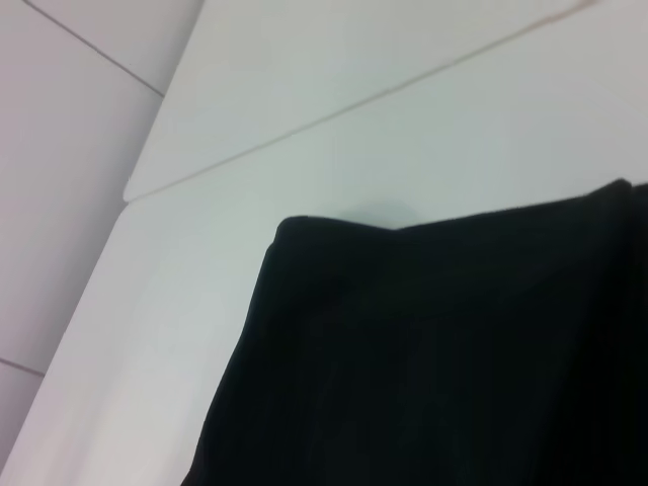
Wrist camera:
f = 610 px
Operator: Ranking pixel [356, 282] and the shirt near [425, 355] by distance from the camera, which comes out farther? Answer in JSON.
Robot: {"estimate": "pixel [356, 282]"}
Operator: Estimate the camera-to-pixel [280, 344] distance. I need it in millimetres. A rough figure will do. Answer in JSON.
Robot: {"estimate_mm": 354}
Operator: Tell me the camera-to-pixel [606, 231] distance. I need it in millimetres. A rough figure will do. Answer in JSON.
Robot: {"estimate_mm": 244}
